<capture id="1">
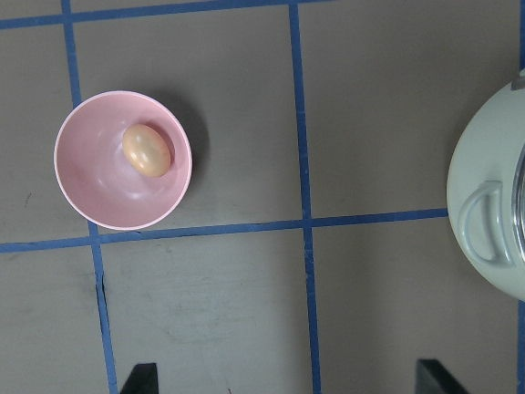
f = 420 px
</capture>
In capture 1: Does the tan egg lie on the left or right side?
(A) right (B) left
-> B
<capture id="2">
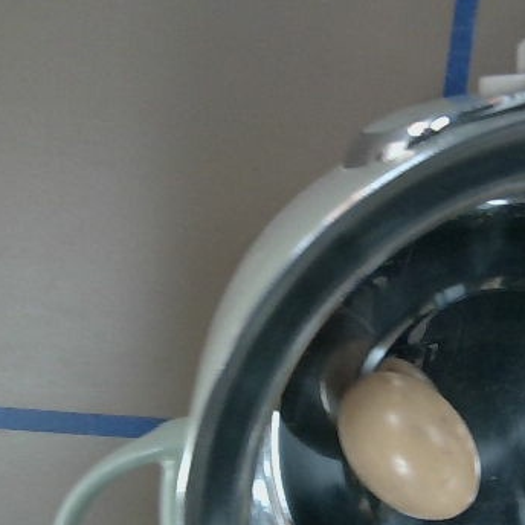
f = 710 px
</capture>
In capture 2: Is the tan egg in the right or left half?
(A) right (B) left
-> A
